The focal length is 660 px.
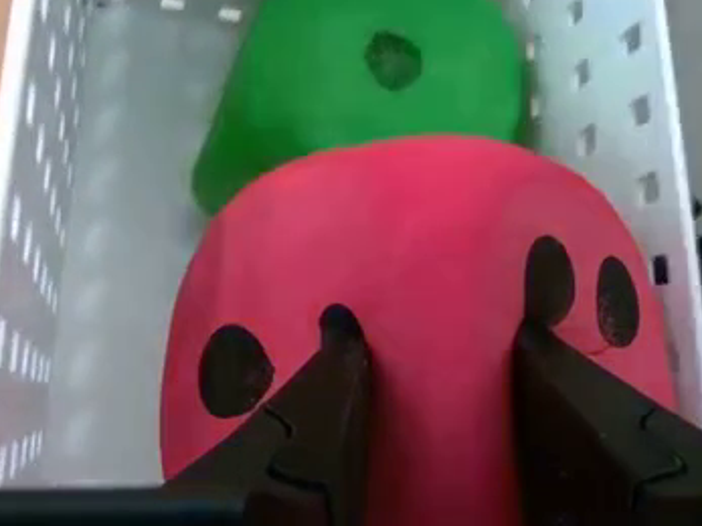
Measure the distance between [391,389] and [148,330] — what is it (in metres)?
0.141

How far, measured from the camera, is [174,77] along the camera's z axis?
23.2cm

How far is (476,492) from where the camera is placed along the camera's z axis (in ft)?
0.290

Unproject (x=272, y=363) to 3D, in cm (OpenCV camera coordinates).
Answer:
(-1.3, 1.7, 11.1)

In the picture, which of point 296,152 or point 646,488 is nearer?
point 646,488

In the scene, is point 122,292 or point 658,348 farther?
point 122,292

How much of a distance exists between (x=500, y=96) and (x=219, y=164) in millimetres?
80

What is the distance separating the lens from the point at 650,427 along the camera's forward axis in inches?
2.70

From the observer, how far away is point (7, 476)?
129mm

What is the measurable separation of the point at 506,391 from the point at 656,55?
0.350 ft

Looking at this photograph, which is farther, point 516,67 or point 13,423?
point 516,67

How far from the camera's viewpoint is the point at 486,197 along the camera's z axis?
0.329 feet

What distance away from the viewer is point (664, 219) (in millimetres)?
150

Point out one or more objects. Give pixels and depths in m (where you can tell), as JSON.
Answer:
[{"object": "white tray", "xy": [29, 229]}, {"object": "green die", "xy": [363, 57], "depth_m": 0.169}, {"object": "red die", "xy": [413, 351], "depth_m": 0.093}]

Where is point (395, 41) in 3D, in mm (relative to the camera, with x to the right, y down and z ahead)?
(12, -60, 173)

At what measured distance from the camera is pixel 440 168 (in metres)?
0.102

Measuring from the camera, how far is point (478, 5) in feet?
0.608

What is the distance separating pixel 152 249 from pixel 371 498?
150mm
